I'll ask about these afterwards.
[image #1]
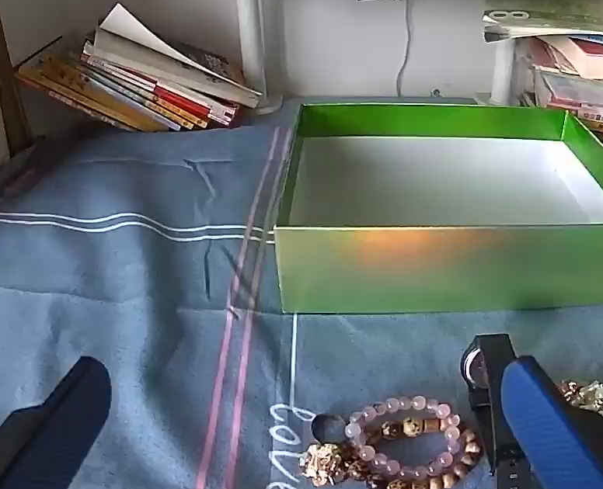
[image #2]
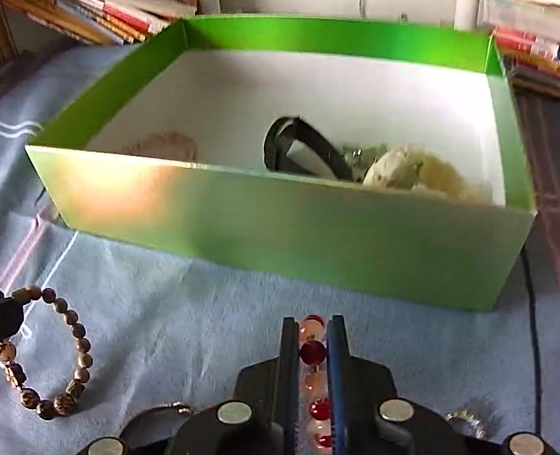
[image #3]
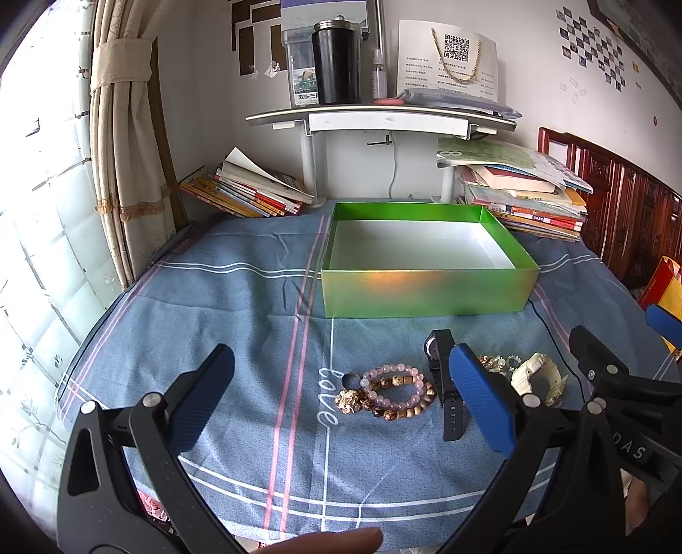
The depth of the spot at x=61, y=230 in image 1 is 16.6 inches.
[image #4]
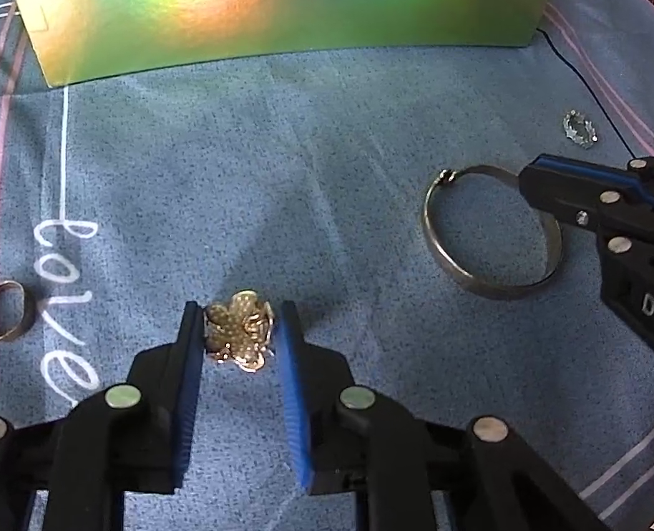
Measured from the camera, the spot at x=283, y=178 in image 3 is 23.9 inches away.
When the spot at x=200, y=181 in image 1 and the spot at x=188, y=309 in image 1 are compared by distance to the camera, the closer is the spot at x=188, y=309 in image 1.
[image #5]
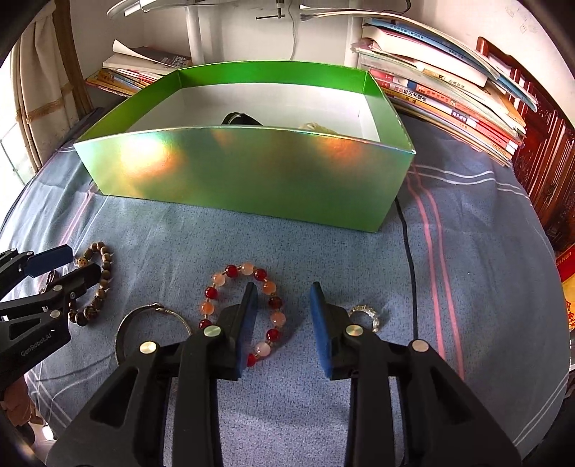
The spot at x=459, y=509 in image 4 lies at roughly 2.6 inches from the camera.
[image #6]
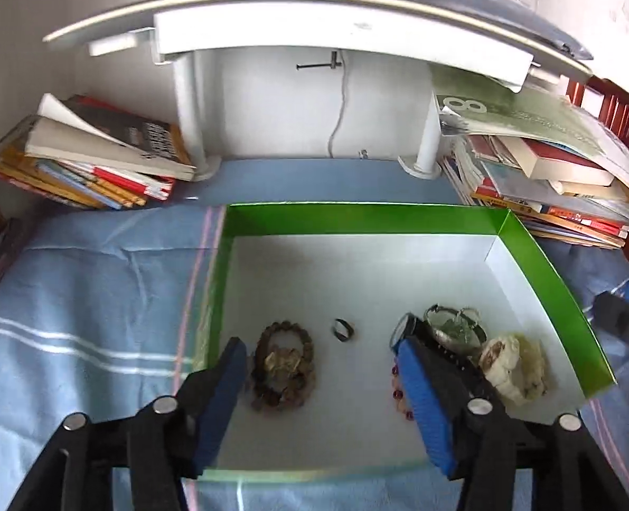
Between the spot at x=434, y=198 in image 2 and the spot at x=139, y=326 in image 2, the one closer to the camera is the spot at x=434, y=198 in image 2.
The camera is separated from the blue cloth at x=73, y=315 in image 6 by 9.5 inches.
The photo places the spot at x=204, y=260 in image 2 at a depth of 9.4 inches.
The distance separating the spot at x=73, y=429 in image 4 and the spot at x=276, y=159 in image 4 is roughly 4.9 inches.
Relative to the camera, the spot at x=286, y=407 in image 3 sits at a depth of 8.7 inches.
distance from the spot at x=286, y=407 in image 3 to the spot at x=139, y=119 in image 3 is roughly 21.5 inches
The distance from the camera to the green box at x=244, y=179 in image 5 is 5.3 inches.
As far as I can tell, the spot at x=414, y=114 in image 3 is 12.7 inches from the camera.
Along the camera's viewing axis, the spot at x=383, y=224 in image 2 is 6.8 inches out.
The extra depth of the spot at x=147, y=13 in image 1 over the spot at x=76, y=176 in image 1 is 4.5 inches.
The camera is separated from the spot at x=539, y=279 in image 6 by 9.5 inches.
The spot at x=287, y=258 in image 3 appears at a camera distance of 17.2 inches.
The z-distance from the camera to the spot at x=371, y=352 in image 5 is 2.5 inches.
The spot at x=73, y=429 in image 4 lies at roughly 2.5 inches from the camera.
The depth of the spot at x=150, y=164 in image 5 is 5.3 inches.
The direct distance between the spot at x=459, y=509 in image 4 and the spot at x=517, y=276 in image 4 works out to 4.3 inches.
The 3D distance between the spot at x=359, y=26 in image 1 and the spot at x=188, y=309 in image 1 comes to 19.3 inches.
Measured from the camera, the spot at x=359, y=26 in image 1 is 24.7 inches away.
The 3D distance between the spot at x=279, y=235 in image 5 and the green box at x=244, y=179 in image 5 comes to 1.8 inches.
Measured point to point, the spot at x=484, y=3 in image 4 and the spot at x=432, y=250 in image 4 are 5.5 inches apart.
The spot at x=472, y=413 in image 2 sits 6.3 inches from the camera.
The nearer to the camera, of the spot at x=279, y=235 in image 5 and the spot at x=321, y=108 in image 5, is the spot at x=279, y=235 in image 5.
